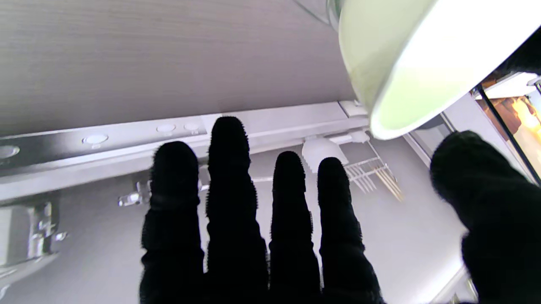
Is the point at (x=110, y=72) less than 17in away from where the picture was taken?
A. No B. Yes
B. Yes
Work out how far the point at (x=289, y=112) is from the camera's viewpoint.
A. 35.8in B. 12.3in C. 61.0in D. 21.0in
D. 21.0in
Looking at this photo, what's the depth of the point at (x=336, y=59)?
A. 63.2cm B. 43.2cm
B. 43.2cm
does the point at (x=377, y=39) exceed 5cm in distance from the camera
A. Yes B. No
A. Yes
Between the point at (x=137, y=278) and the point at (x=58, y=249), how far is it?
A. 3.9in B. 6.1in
A. 3.9in
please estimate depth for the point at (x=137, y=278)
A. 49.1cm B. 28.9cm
B. 28.9cm
